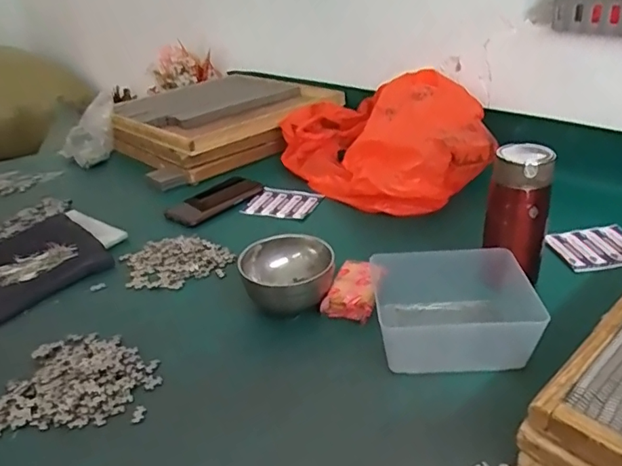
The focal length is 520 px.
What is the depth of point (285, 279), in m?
0.572
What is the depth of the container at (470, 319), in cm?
53.9
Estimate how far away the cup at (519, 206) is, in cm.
58.3
